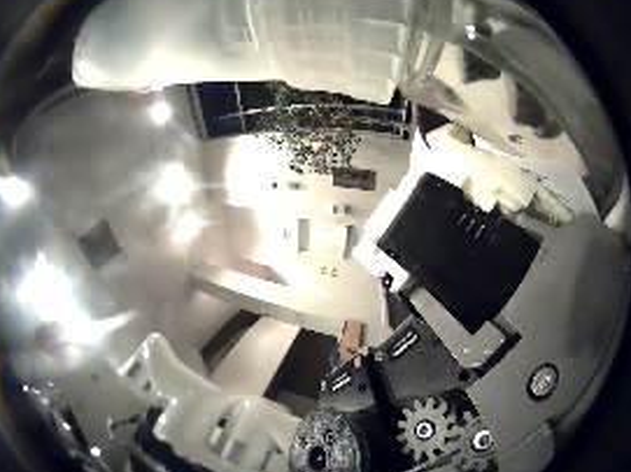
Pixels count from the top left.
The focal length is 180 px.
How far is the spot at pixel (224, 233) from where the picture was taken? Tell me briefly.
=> Depth: 14.1 feet.
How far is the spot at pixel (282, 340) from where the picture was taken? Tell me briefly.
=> Depth: 13.5 feet.
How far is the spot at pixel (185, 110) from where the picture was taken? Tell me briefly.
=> Depth: 8.4 feet.
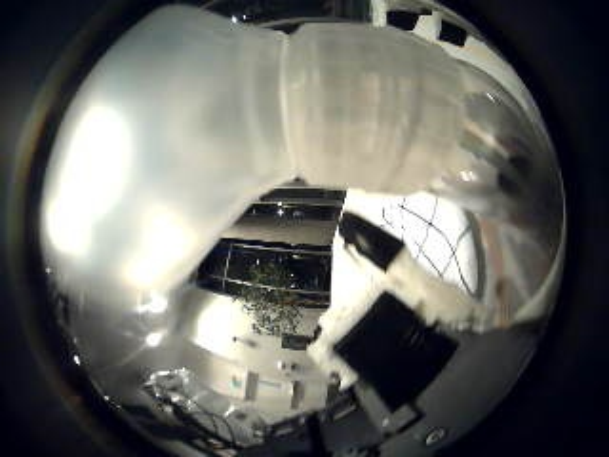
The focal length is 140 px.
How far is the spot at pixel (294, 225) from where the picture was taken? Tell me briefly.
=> Depth: 10.5 feet.
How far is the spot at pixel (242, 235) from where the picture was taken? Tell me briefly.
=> Depth: 10.7 feet.
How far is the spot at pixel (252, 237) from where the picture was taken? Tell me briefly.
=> Depth: 10.6 feet.
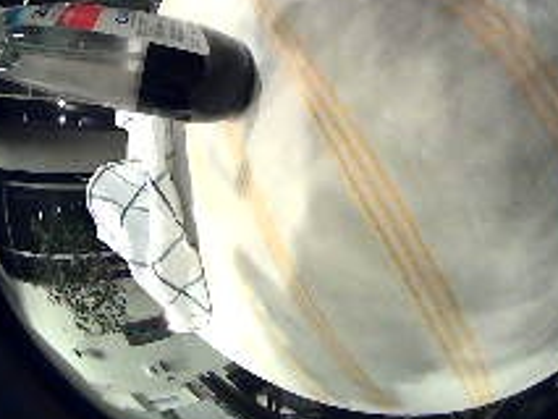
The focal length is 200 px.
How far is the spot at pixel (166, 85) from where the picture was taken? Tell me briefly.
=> Depth: 0.2 feet.
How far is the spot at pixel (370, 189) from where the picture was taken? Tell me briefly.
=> Depth: 0.2 feet.
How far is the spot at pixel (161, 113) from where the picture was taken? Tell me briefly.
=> Depth: 0.3 feet.
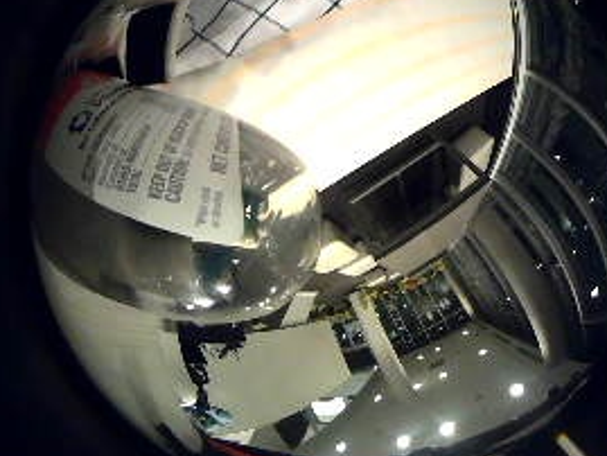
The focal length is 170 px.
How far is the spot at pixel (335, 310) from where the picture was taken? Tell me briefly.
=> Depth: 14.4 feet.
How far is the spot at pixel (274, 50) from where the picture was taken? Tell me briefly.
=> Depth: 0.5 feet.
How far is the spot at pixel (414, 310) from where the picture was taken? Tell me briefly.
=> Depth: 14.1 feet.
